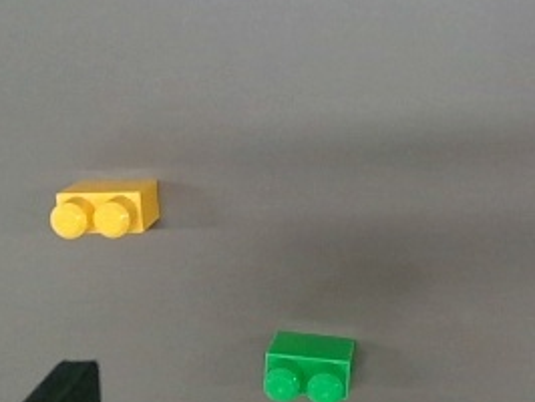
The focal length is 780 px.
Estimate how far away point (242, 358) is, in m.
0.612
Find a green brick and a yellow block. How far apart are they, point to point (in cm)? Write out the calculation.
Green brick: pixel (308, 366), depth: about 56.9 cm
Yellow block: pixel (107, 206), depth: about 54.8 cm
Gap across the image: about 18.5 cm
Depth gap = 56.9 - 54.8 = 2.1 cm
Total distance = sqrt(gap across the image^2 + depth gap^2) = sqrt(18.5^2 + 2.1^2) = 18.6 cm
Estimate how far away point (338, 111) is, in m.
0.580
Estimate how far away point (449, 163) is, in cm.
58.3
